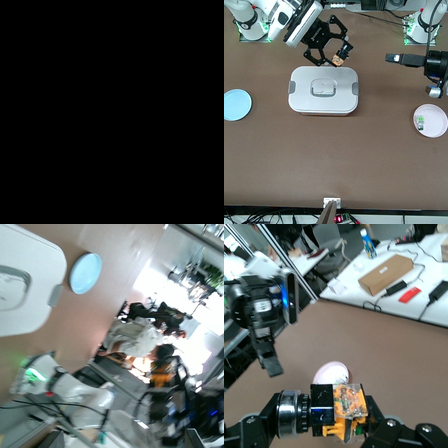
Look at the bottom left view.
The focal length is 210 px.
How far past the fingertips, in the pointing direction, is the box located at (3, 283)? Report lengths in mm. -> 263
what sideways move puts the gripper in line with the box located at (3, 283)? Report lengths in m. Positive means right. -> -0.259
